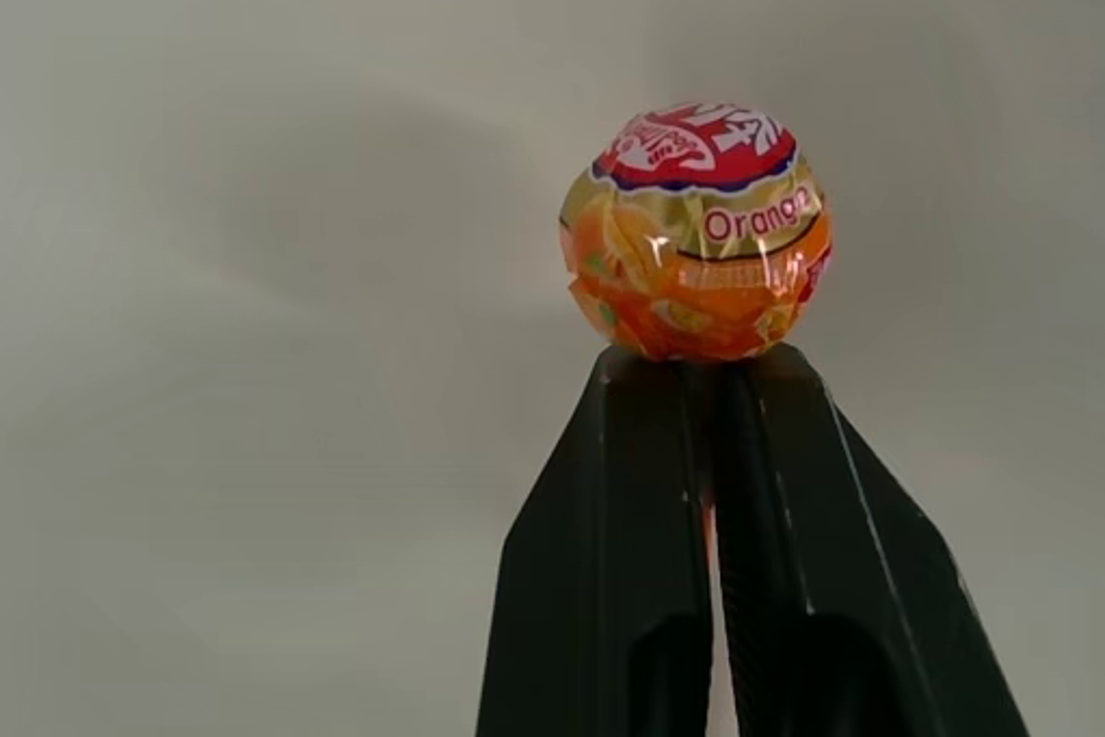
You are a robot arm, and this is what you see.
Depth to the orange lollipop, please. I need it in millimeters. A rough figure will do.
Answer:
79 mm
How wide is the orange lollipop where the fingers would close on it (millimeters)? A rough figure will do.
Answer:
27 mm
